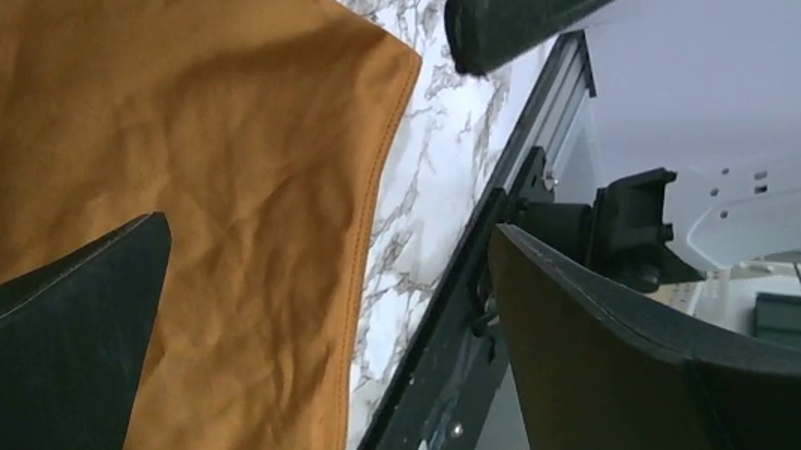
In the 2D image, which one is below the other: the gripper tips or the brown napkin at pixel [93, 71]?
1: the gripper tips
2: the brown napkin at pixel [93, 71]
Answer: 1
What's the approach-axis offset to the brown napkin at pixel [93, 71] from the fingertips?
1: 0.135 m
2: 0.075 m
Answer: 2
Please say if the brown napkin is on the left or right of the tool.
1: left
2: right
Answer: 1
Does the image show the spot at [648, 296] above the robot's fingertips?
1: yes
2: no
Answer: 2
